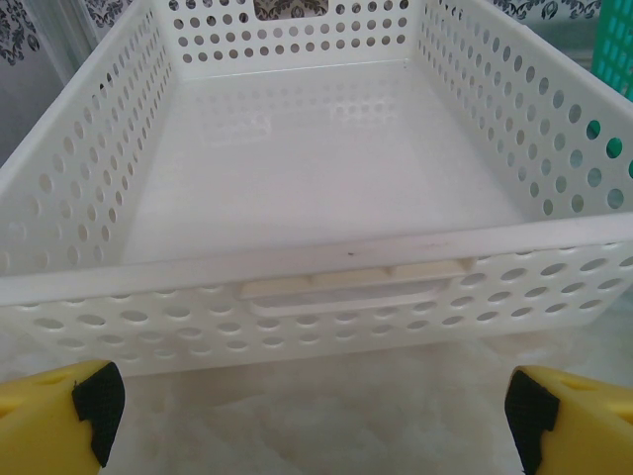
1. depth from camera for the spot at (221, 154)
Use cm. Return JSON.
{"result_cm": 29.0}
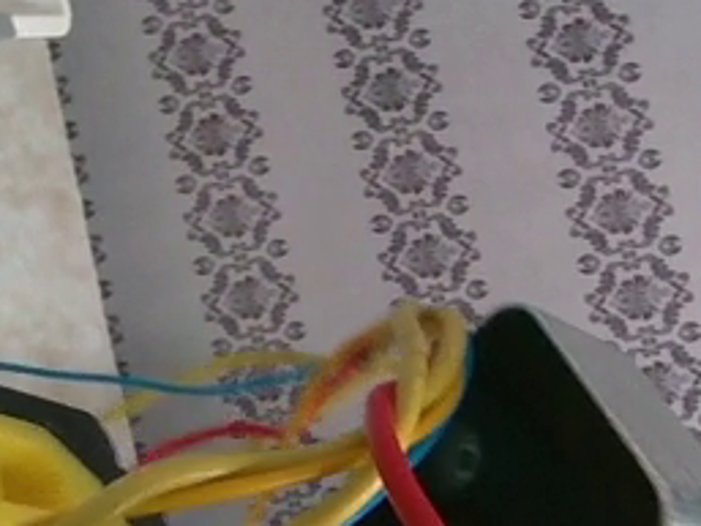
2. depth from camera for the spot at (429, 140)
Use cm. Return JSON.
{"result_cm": 74.4}
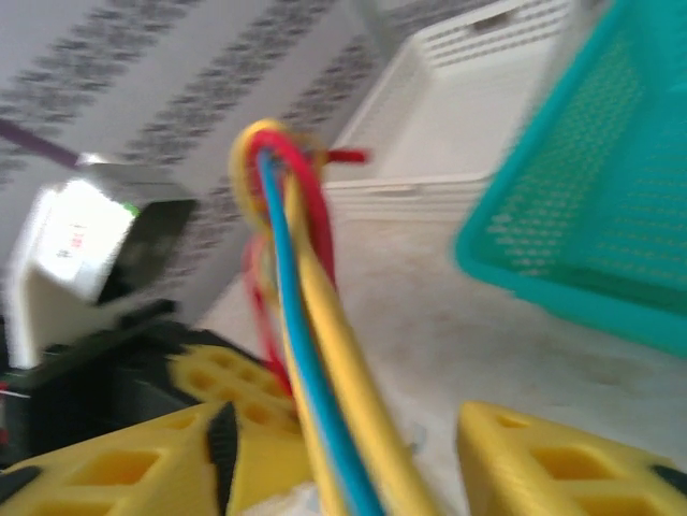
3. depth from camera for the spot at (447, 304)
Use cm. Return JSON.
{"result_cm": 41.8}
